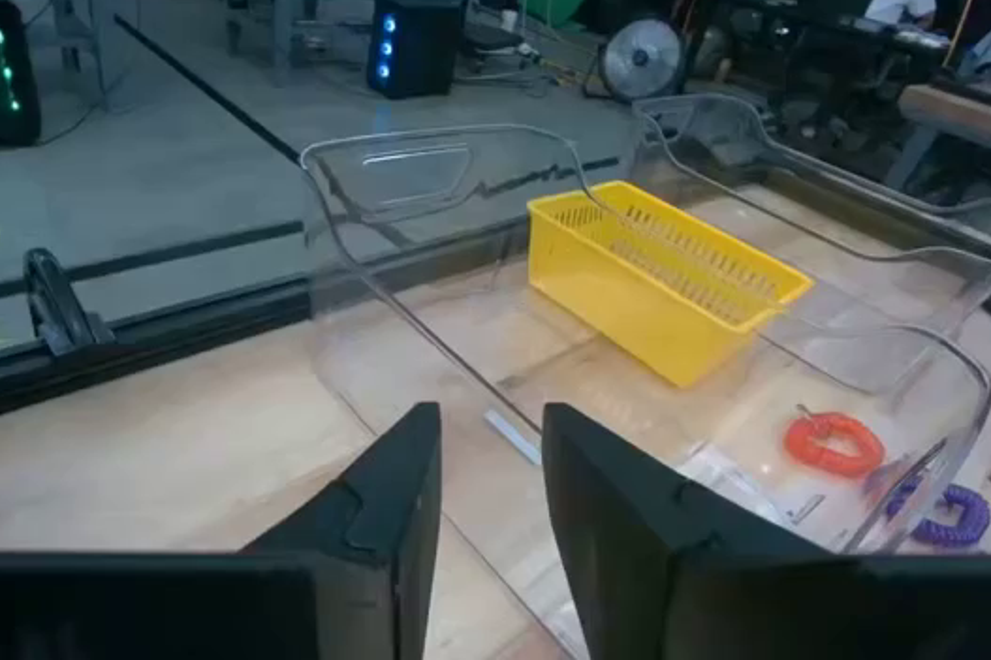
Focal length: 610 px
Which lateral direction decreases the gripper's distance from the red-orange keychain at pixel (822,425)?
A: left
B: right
B
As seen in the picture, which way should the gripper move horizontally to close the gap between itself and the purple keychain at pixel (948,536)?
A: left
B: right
B
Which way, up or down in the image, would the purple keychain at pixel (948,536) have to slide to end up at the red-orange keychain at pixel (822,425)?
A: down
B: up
B
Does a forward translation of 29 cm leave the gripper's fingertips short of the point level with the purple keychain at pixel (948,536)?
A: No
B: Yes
A
